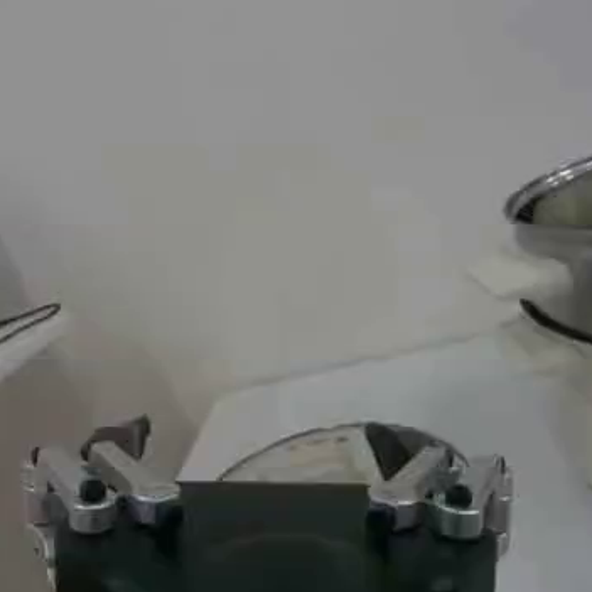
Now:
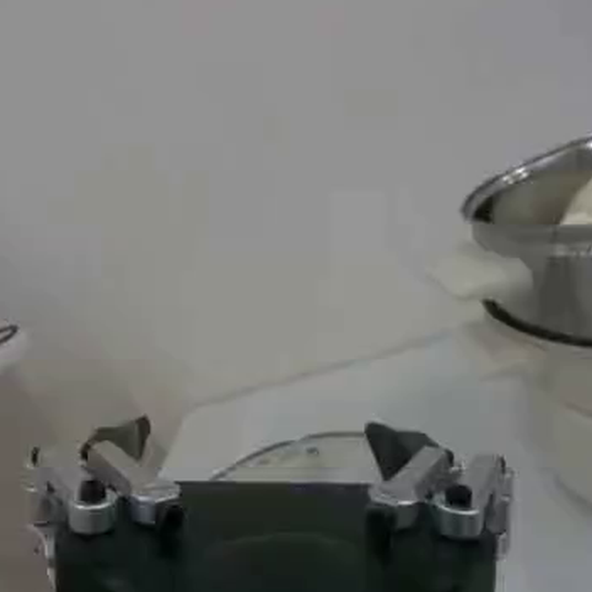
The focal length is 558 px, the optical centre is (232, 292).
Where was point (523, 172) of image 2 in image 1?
[568, 175]
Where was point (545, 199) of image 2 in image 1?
[591, 202]
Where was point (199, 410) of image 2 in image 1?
[231, 395]
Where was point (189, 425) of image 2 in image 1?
[220, 410]
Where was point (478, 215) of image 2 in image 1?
[520, 215]
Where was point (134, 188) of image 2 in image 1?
[177, 175]
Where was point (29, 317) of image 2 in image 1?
[72, 296]
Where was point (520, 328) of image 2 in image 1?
[559, 329]
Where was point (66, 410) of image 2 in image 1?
[102, 388]
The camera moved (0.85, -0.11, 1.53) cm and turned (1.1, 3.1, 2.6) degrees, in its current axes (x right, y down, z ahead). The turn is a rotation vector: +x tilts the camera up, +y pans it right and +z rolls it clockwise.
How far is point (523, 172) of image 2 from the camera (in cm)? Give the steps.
Same point in image 1: (568, 175)
Lens distortion: small
Corrected for the turn = (568, 175) rotated by (-1.1, -3.1, -2.6) degrees = (522, 176)
Parallax in y = 176 - 172 = 4 px, too small to triangulate
Depth ~ 47.5 cm
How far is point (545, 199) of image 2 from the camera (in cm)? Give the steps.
Same point in image 1: (591, 202)
Lens distortion: small
Corrected for the turn = (591, 202) rotated by (-1.1, -3.1, -2.6) degrees = (545, 201)
Parallax in y = 201 - 199 = 2 px, too small to triangulate
Depth ~ 47.8 cm
